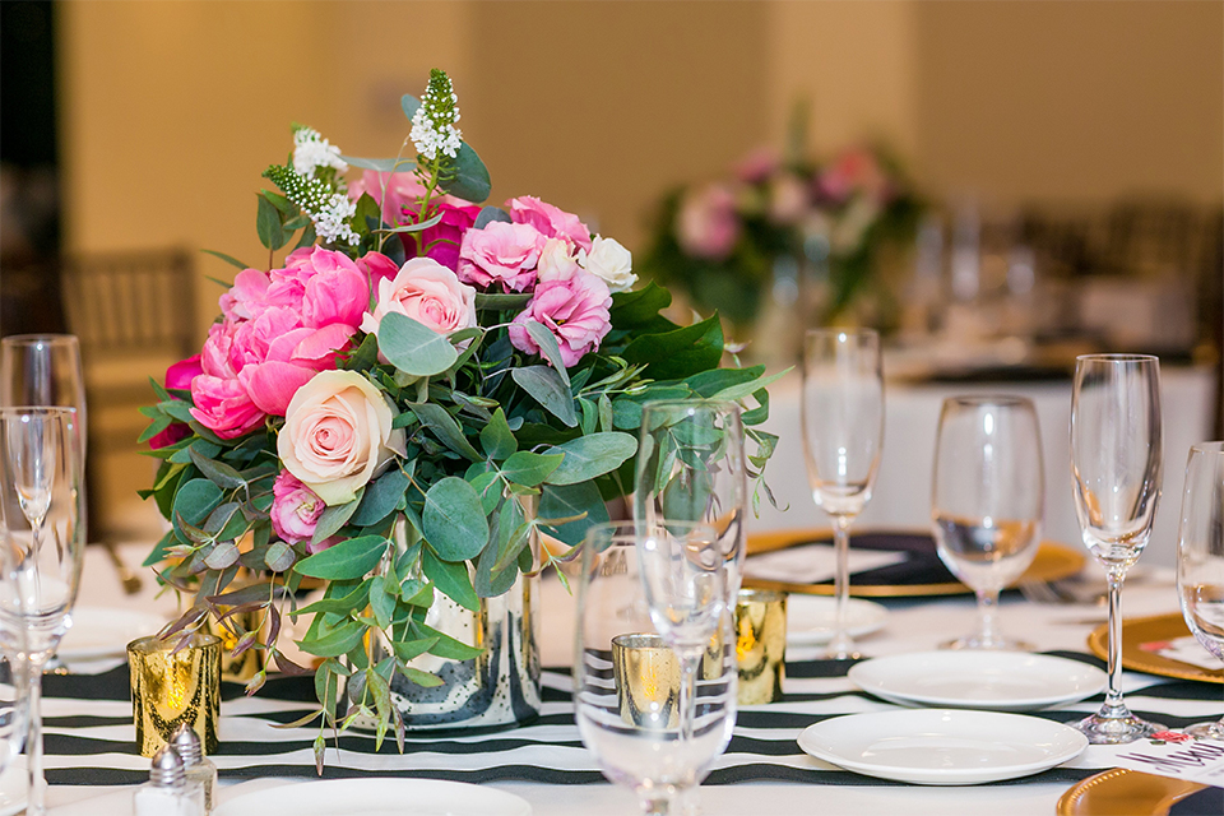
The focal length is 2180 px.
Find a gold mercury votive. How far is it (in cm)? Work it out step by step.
Pixel: (175, 689)
Edge pixels: (156, 752), (177, 636)
Size in the image = sqrt((177 - 156)**2 + (752 - 636)**2) = 118 px
True size ~ 7.1 cm
Distance = focal length * true size / size in the image = 2180 * 7.1 / 118 = 131.2 cm
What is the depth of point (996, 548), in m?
1.543
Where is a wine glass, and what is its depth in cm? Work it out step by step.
Pixel: (1117, 496)
Edge pixels: (1113, 741), (1117, 355)
Size in the image = sqrt((1117 - 1113)**2 + (741 - 355)**2) = 386 px
True size ~ 23.9 cm
Distance = focal length * true size / size in the image = 2180 * 23.9 / 386 = 135.0 cm
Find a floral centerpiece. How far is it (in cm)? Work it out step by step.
Pixel: (408, 407)
Edge pixels: (184, 631), (576, 218)
Size in the image = sqrt((576 - 184)**2 + (631 - 218)**2) = 569 px
True size ~ 34.1 cm
Distance = focal length * true size / size in the image = 2180 * 34.1 / 569 = 130.6 cm
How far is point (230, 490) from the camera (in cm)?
133.4
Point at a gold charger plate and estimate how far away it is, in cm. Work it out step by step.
Pixel: (1037, 570)
Edge pixels: (746, 578), (1083, 568)
Size in the image = sqrt((1083 - 746)**2 + (578 - 568)**2) = 337 px
True size ~ 28.1 cm
Distance = focal length * true size / size in the image = 2180 * 28.1 / 337 = 181.8 cm
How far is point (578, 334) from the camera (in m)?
1.304
